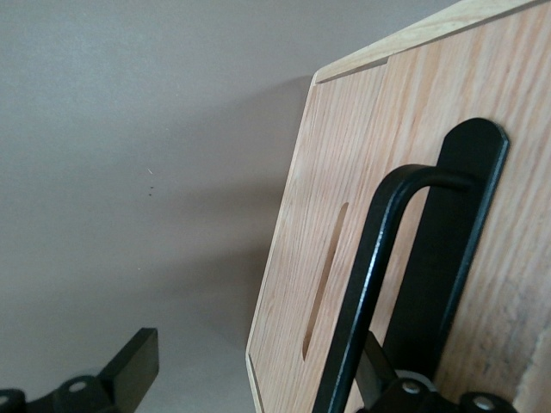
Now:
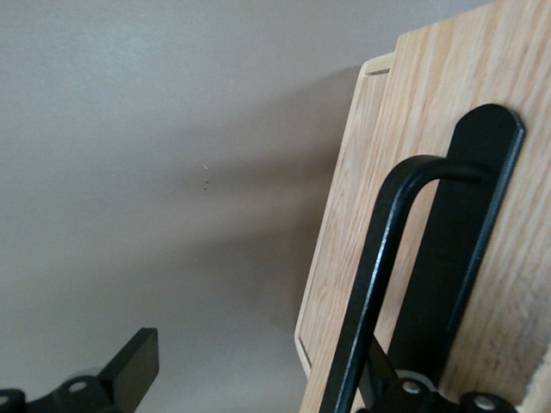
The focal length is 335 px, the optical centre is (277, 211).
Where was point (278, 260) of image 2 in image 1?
[228, 270]
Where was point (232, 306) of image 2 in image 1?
[178, 319]
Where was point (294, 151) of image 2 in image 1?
[245, 159]
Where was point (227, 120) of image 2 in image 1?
[174, 124]
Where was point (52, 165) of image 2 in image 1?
out of view
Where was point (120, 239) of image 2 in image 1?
[57, 245]
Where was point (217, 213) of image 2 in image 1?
[163, 220]
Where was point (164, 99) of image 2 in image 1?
[108, 100]
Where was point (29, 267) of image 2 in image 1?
out of view
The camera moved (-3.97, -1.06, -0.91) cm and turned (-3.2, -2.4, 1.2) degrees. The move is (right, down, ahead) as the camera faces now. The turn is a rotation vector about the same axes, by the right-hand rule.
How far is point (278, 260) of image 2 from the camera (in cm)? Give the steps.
Same point in image 1: (228, 270)
Lens distortion: small
With the camera's turn undone = (228, 270) rotated by (3.2, 2.4, -1.2) degrees = (244, 251)
Shift in x = 244 - 278 = -34 px
Pixels from centre = 244 - 277 = -33 px
Depth = (focal length · move right - pixels from centre · move ahead) / shift = (335 · (-3.97) - (-33) · (-0.91)) / (-34) = (-1329.95 - 30.03) / (-34) = -1359.98 / (-34) = 40.0 cm
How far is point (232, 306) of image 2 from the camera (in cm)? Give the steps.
Same point in image 1: (178, 319)
Lens distortion: small
With the camera's turn undone = (178, 319) rotated by (3.2, 2.4, -1.2) degrees = (197, 299)
Shift in x = 197 - 232 = -35 px
Pixels from centre = 197 - 277 = -80 px
Depth = (focal length · move right - pixels from centre · move ahead) / shift = (335 · (-3.97) - (-80) · (-0.91)) / (-35) = (-1329.95 - 72.8) / (-35) = -1402.75 / (-35) = 40.1 cm
